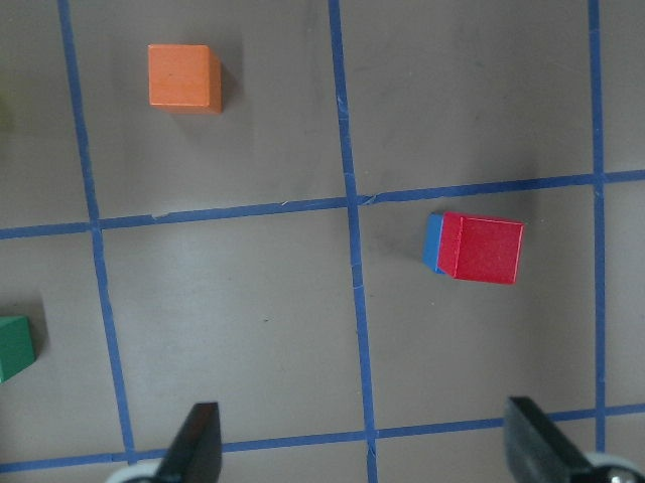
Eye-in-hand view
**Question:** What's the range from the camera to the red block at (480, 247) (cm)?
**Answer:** 35.6 cm

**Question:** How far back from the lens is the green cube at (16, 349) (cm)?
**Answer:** 43.1 cm

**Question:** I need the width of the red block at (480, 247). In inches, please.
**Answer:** 2.4 in

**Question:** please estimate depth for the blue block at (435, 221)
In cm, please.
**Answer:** 41.9 cm

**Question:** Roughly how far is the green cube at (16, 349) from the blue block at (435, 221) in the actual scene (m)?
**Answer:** 0.402 m

